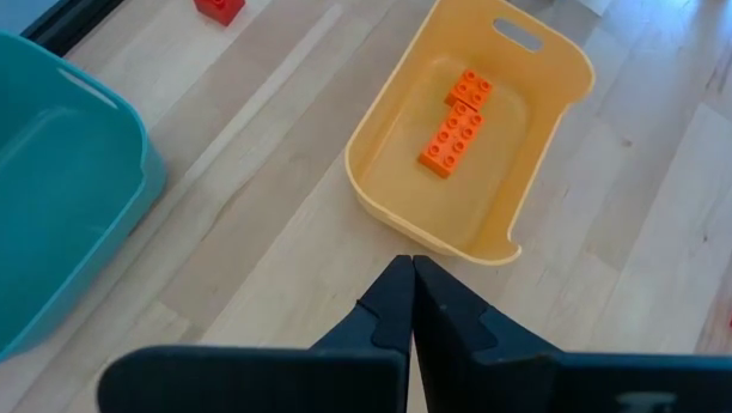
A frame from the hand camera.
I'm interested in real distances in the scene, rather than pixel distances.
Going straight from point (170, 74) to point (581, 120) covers 406 mm.
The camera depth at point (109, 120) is 320 mm.
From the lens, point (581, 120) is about 396 mm away.
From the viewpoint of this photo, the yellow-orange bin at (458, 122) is 352 mm away.
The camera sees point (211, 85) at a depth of 355 mm.
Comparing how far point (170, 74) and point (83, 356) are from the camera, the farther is point (170, 74).
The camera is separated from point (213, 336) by 309 mm.
